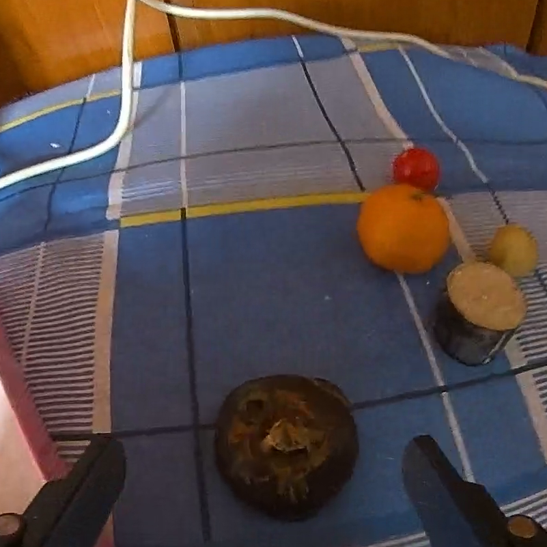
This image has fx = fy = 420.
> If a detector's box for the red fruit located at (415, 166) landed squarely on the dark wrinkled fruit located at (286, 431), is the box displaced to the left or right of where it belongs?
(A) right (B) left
B
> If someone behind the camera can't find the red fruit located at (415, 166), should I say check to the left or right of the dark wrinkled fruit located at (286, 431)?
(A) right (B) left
A
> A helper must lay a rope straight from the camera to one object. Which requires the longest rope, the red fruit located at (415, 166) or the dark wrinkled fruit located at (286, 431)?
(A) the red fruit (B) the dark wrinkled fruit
A
